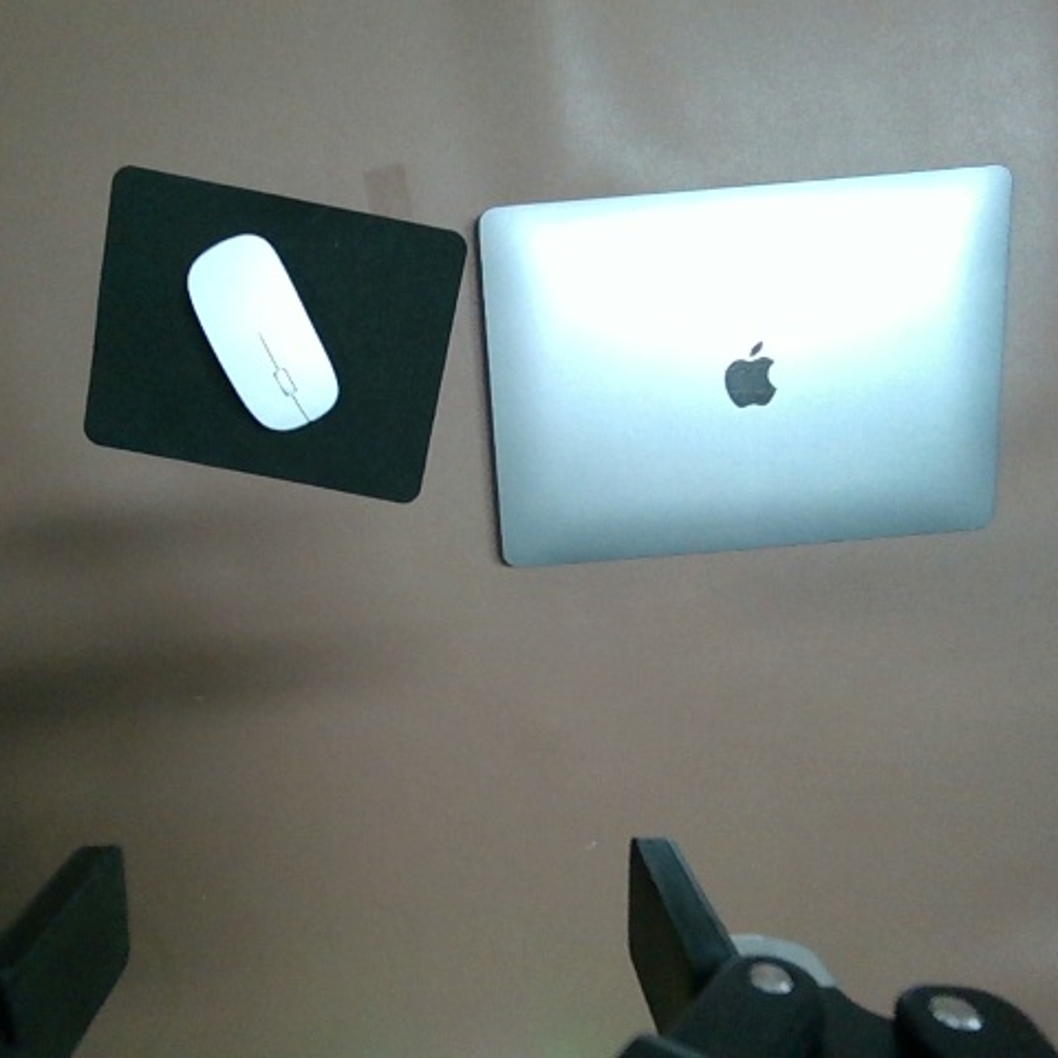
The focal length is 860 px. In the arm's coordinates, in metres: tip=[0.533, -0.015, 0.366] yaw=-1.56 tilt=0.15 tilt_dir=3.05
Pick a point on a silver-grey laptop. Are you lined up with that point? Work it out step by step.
Silver-grey laptop: pixel (730, 369)
Spot straight below the gripper: (428, 501)
Error right in the image ≈ 0.180 m
Error up in the image ≈ 0.076 m
Image right, in the arm's axes = (cos(yaw), sin(yaw)) = (cos(-1.56), sin(-1.56)) = (0.011, -1.000)
Image up, in the arm's axes = (-sin(yaw), cos(yaw)) = (1.000, 0.011)
Move = error right · image right + error up · image up = 0.180 · (0.011, -1.000) + 0.076 · (1.000, 0.011) = (0.078, -0.179) m
New position = tip + move = (0.533, -0.015) + (0.078, -0.179) = (0.611, -0.194) m
Length of the move = √(0.078² + (-0.179)²) = 0.195 m
Lined up (within 0.02 m)? 0.195 ≥ 0.02, so no
